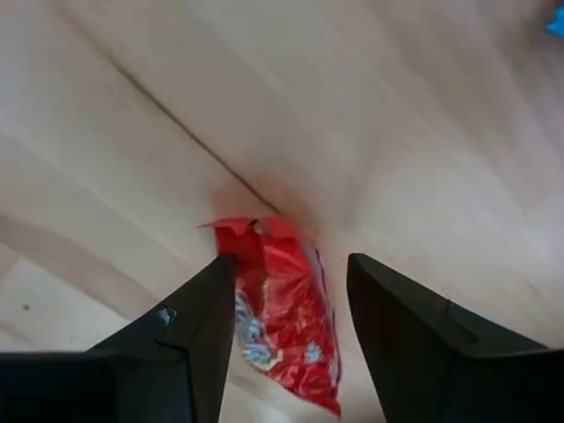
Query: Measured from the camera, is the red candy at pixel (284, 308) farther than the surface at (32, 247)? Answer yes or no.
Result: No
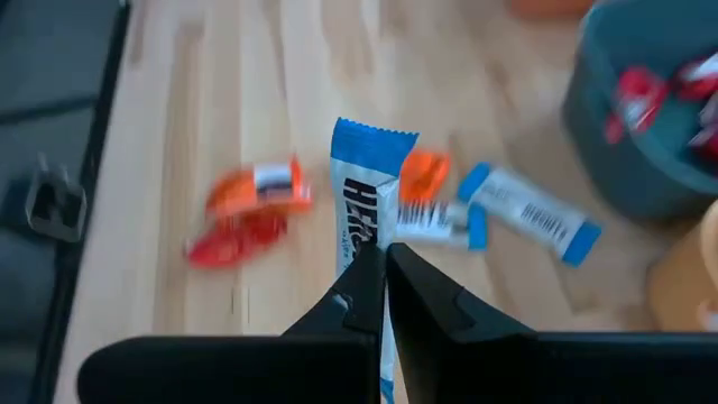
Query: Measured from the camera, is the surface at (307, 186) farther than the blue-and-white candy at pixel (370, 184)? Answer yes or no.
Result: Yes
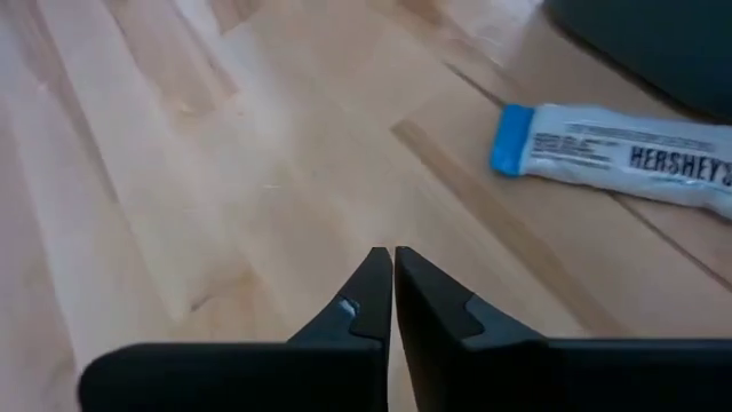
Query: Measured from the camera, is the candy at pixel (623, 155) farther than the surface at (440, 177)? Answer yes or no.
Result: No
